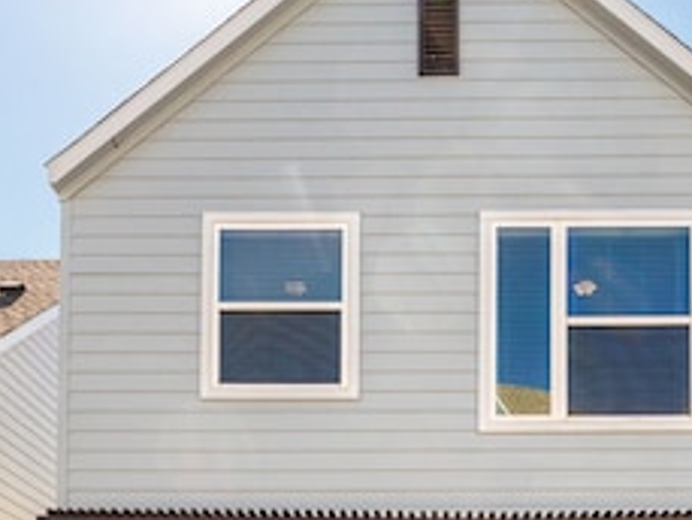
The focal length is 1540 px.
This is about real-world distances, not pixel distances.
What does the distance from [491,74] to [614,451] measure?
312cm

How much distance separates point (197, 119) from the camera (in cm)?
1230

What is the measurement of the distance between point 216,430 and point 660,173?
12.9 ft

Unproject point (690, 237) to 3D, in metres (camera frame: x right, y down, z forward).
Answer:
(2.65, -0.18, 11.76)

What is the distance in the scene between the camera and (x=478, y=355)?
11676mm

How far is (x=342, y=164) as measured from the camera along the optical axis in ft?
39.8

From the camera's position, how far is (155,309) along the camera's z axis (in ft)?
39.3

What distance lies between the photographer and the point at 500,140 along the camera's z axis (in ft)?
39.6

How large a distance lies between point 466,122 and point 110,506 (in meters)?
4.01

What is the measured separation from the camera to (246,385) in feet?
38.6

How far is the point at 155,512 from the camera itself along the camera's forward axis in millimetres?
11377

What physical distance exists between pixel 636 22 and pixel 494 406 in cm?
317

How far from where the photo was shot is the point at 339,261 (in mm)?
11957

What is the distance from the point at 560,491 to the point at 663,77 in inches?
131

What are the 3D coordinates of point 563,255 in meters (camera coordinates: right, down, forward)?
(1.68, -0.04, 11.85)

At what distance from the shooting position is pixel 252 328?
11.9 metres

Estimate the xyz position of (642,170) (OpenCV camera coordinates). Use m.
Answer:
(2.29, -0.69, 11.92)
